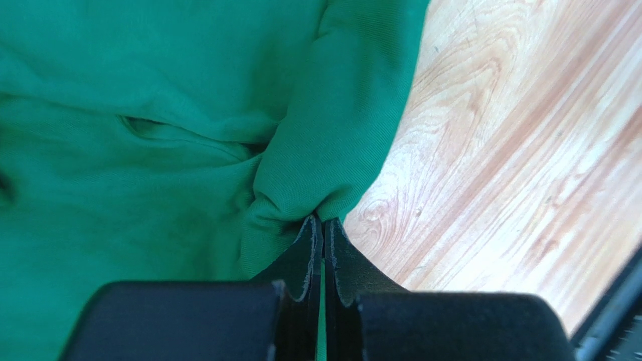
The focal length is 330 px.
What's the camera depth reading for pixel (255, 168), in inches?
about 6.0 inches

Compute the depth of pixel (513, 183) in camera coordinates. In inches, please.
about 7.7 inches

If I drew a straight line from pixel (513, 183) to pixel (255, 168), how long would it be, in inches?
about 6.1 inches

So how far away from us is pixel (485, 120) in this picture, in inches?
about 7.4 inches

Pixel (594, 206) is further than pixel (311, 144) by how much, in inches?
about 3.0 inches

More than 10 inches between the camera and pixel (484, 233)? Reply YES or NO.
NO

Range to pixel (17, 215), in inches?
about 5.5 inches

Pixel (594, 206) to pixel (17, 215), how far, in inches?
about 12.5 inches

